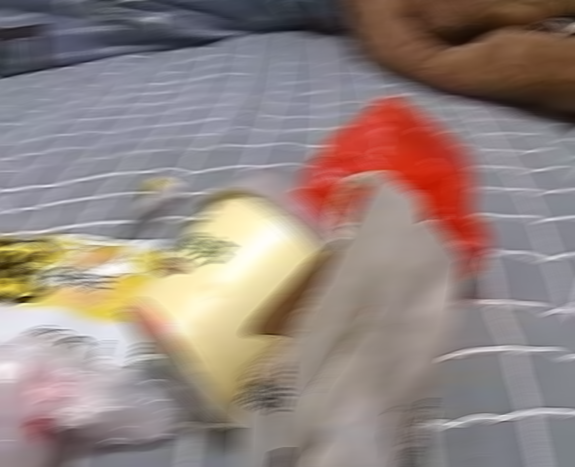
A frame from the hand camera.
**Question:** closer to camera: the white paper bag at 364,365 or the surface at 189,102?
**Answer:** the white paper bag at 364,365

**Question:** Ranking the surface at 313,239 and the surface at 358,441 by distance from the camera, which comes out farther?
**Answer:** the surface at 313,239

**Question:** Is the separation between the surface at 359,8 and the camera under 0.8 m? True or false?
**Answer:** true

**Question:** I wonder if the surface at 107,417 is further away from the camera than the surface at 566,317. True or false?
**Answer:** false

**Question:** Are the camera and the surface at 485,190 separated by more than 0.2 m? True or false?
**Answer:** true

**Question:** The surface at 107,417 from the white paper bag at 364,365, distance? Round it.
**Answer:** 0.14 m

